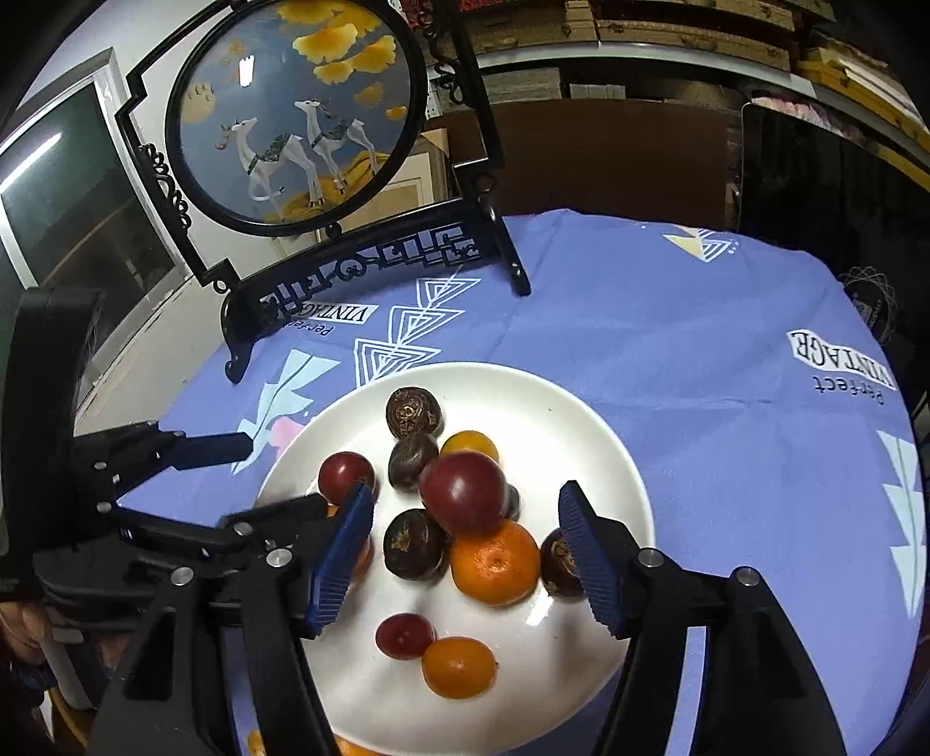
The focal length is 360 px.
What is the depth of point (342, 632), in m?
0.18
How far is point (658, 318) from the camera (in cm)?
28.9
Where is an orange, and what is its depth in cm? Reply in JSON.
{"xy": [495, 568], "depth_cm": 15.4}
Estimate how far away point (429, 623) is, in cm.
16.3
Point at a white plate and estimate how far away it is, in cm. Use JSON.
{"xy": [553, 655], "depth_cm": 14.7}
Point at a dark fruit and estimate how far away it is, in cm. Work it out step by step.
Location: (463, 487)
Opposite edges: (421, 496), (506, 488)
Apparent size = sqrt((506 - 421)^2 + (496 - 488)^2) = 85 px
Real size ≈ 3.9 cm
Distance = focal length * real size / apparent size = 360 * 3.9 / 85 = 16.5 cm
